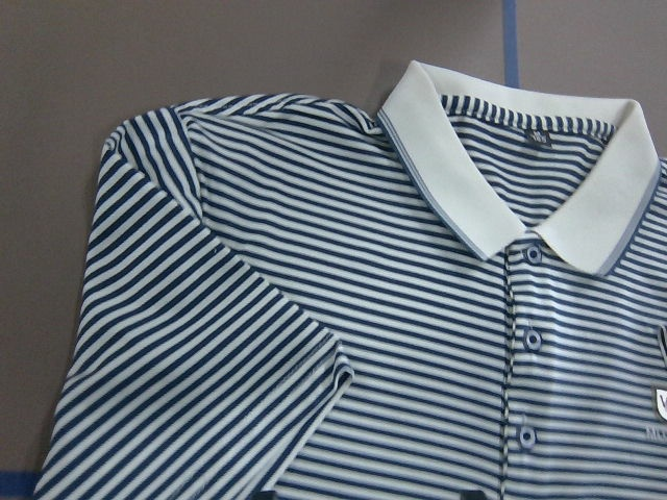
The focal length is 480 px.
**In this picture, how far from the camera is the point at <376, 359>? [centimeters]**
about 23.9 cm

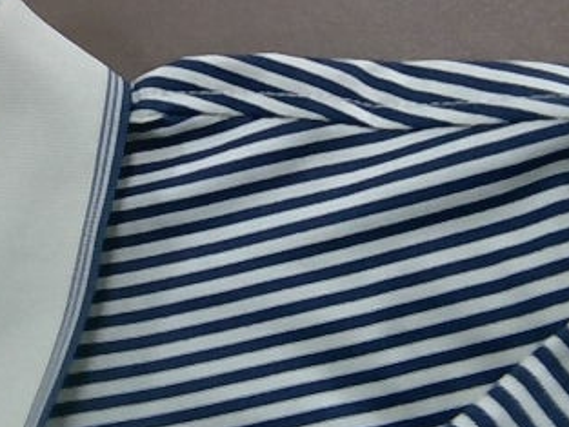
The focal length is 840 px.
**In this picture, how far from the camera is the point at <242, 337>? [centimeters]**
about 19.9 cm

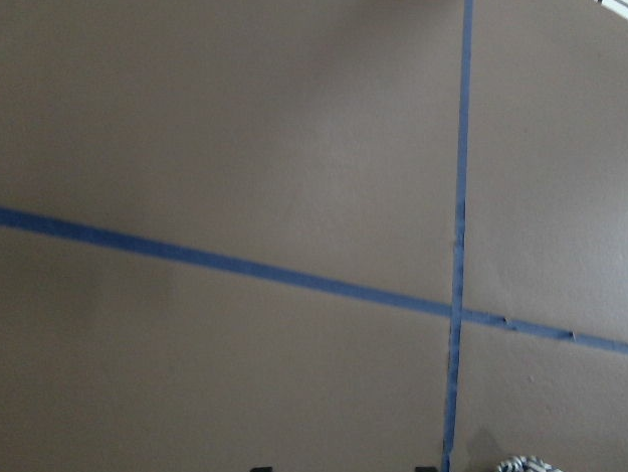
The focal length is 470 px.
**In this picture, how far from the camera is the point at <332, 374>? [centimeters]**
about 30.1 cm

